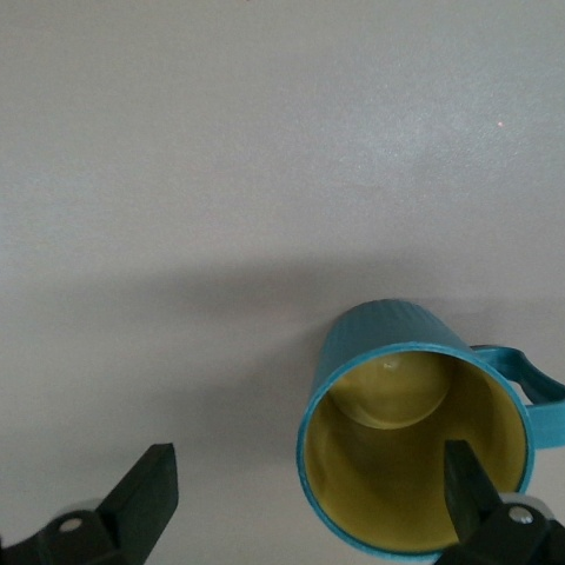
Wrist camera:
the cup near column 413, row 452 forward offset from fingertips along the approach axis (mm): 57
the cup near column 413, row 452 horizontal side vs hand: right
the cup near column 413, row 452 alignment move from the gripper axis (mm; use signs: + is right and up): (48, -30)
